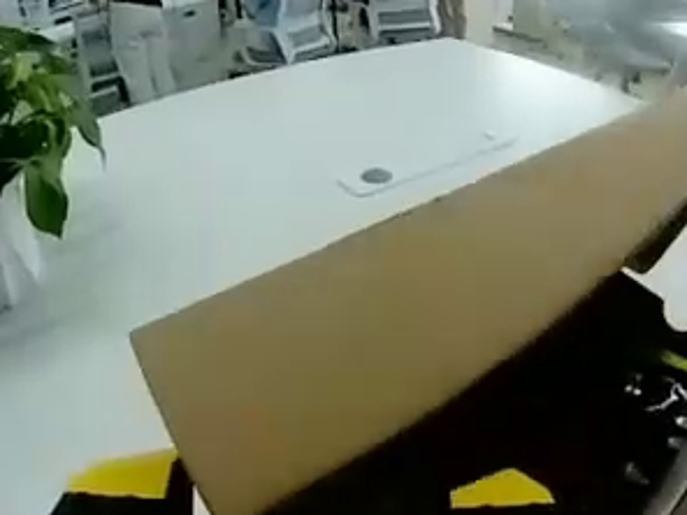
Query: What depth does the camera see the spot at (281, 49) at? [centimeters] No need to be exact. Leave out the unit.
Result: 250
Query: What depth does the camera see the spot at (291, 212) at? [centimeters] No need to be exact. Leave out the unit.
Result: 57
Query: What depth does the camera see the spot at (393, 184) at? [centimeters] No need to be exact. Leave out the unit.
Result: 60
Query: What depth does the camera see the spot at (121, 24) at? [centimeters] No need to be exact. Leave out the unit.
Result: 226
